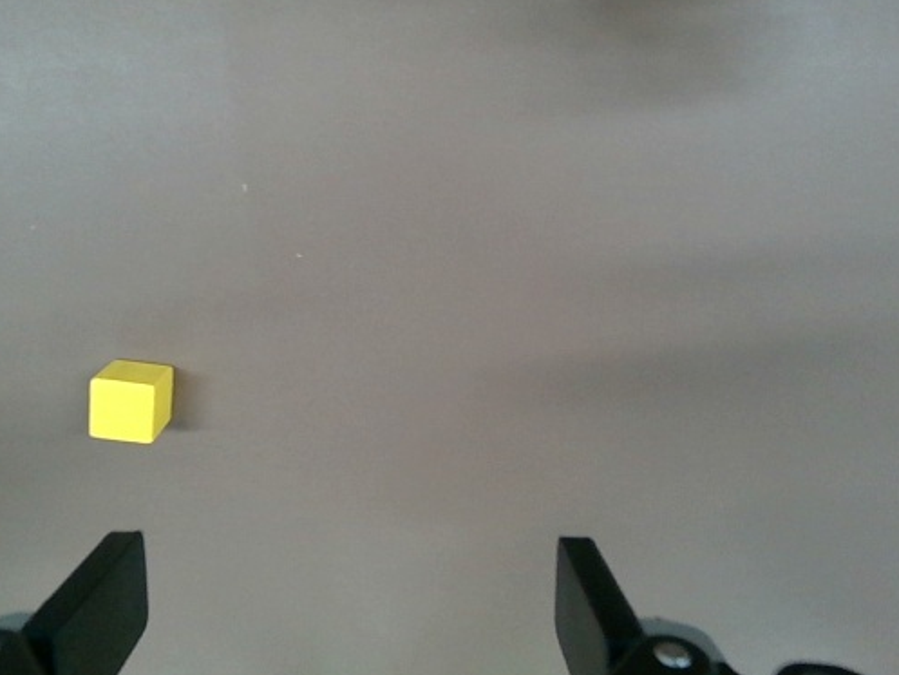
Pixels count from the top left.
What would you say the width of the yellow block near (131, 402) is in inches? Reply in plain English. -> About 2.5 inches.
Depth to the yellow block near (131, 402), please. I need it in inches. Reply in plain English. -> The depth is 21.2 inches.
